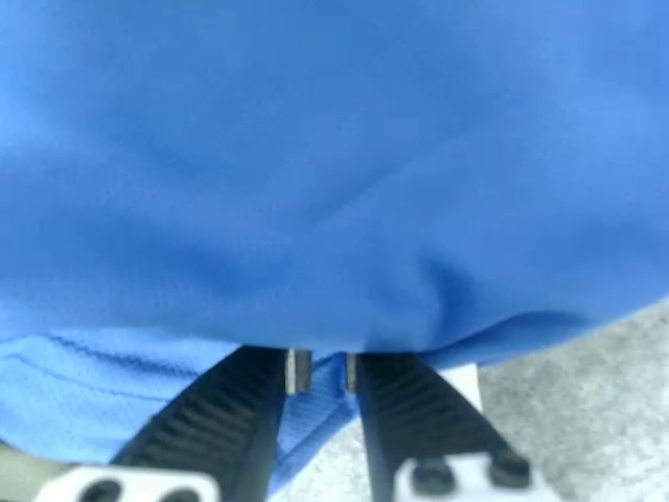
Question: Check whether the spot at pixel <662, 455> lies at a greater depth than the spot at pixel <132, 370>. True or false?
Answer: true

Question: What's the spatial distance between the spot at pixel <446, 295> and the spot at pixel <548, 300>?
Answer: It comes to 24 millimeters.

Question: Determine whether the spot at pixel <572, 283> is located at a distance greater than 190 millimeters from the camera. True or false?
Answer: false

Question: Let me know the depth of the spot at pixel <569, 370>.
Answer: The spot at pixel <569, 370> sits about 131 millimeters away.

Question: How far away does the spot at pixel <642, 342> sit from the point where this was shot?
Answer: Approximately 126 millimeters.

